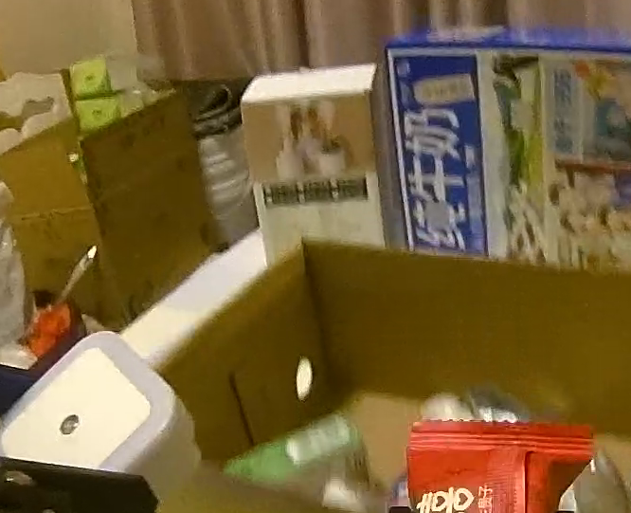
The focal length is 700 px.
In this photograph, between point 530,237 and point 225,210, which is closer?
point 530,237

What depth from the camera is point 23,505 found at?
15.5 cm

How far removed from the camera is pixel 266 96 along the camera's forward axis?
683 millimetres

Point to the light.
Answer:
[91,413]

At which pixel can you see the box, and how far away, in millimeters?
(560,309), 398 millimeters

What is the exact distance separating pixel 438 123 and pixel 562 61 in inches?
5.19

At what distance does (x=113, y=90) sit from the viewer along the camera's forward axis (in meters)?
1.478

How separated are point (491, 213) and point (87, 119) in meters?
1.146

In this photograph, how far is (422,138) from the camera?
65.0cm

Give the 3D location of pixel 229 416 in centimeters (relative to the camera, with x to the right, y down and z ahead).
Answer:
(-5.4, 9.6, 42.5)

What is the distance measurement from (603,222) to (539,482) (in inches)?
20.13

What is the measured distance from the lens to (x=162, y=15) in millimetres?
1918

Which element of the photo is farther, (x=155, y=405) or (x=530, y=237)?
(x=530, y=237)

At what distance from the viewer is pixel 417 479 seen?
0.451ft

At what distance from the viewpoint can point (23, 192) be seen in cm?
127.5

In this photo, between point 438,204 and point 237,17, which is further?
point 237,17

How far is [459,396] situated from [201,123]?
4.033 feet

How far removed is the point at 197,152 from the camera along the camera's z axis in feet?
5.122

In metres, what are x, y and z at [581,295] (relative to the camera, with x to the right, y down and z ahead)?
(0.152, 0.021, 0.387)
